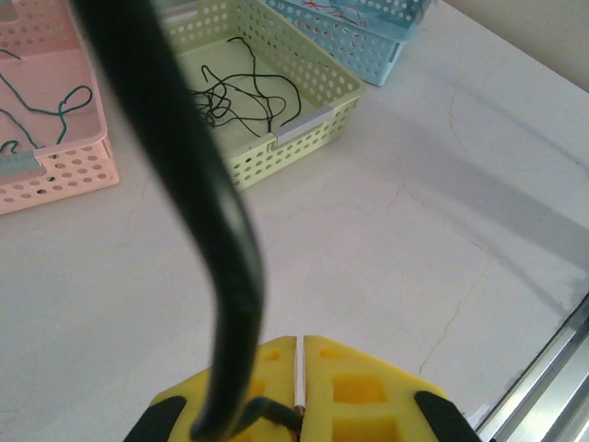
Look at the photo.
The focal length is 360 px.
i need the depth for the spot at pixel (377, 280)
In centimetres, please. 38.6 centimetres
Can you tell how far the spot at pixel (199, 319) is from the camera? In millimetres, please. 343 millimetres
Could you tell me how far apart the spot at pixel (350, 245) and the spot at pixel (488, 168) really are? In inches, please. 9.6 inches
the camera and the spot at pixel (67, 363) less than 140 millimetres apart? no
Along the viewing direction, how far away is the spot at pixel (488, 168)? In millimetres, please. 493 millimetres
